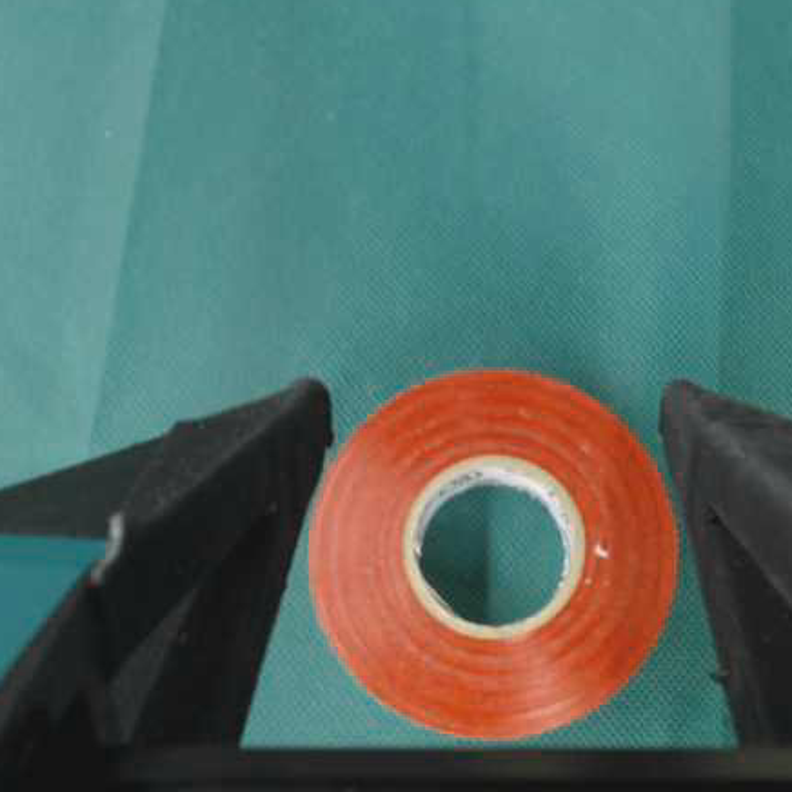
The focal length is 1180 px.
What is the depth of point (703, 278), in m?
0.275
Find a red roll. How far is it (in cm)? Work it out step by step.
Pixel: (458, 433)
Edges: (309, 554), (676, 554)
Apparent size = 676 - 309 = 367 px
Physical size ≈ 7.4 cm
Depth = focal length × physical size / apparent size = 1180 × 7.4 / 367 = 23.8 cm
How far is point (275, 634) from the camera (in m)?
0.248
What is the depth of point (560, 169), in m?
0.282
